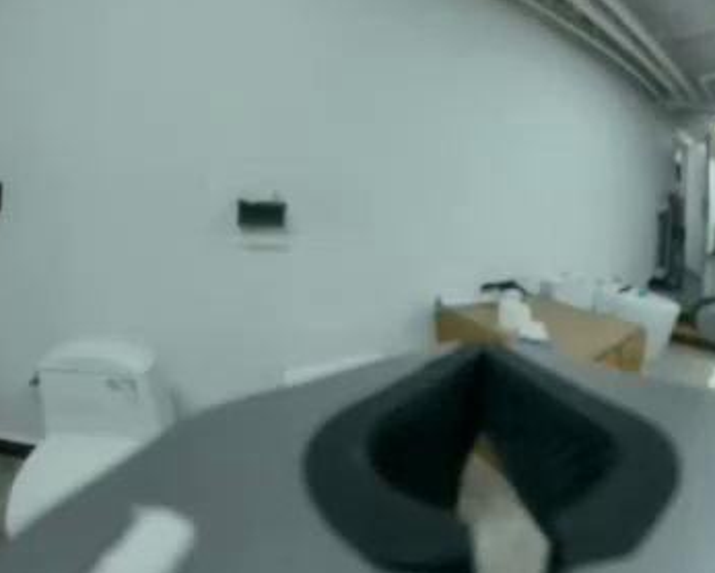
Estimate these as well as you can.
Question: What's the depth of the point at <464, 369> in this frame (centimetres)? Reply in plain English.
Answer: From the lens, the point at <464, 369> is about 10.5 cm away.

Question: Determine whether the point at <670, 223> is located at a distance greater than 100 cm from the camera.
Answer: Yes

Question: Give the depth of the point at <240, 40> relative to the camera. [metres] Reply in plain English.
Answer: Along the camera's viewing axis, the point at <240, 40> is 0.987 m out.

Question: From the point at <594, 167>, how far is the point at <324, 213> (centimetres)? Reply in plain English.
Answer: Going straight from the point at <594, 167> to the point at <324, 213> covers 206.2 cm.

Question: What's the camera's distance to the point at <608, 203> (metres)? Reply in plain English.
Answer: The point at <608, 203> has a depth from the camera of 1.932 m.

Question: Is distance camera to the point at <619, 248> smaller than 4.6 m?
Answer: Yes

